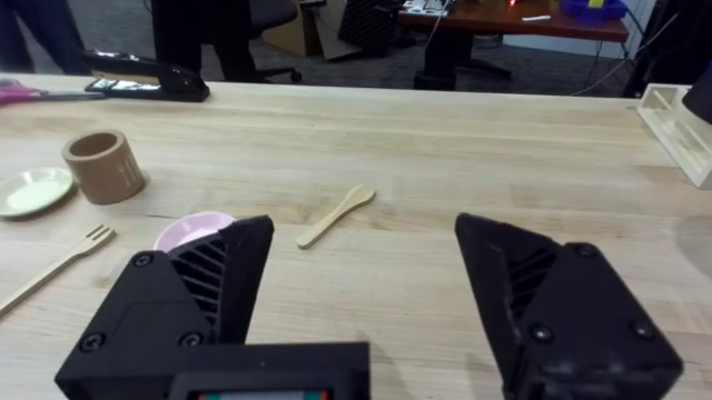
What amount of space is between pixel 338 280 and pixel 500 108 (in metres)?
0.384

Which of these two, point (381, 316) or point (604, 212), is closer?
point (381, 316)

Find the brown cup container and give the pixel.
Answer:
[102, 167]

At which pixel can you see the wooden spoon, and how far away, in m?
[337,215], 0.410 m

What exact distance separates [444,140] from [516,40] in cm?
292.6

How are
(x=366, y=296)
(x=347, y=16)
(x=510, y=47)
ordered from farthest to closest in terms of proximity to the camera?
(x=510, y=47)
(x=347, y=16)
(x=366, y=296)

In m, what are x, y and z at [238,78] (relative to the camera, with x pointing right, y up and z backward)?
(-0.517, 0.492, -1.723)

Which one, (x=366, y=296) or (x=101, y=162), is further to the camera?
(x=101, y=162)

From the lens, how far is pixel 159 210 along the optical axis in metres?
0.423

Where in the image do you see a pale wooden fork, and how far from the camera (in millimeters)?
(56,268), 359 millimeters

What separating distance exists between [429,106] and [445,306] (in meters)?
0.347

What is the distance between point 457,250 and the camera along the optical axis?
1.250 ft

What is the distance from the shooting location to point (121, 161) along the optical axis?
16.44 inches

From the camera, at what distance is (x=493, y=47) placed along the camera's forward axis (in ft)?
9.927

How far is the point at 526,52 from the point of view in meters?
2.954

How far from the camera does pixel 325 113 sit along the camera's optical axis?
58.0 centimetres

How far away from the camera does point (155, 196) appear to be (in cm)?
44.0

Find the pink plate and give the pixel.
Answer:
(190,231)

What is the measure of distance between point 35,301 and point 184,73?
1.209 ft

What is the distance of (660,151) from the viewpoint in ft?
1.672

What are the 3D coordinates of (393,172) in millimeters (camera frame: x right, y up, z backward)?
(38, 25, -473)
